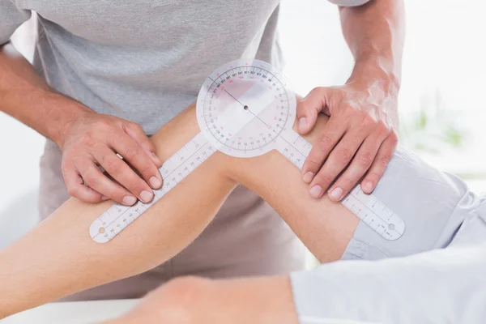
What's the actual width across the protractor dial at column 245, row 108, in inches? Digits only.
4.8
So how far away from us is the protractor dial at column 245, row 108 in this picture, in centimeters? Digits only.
109.3
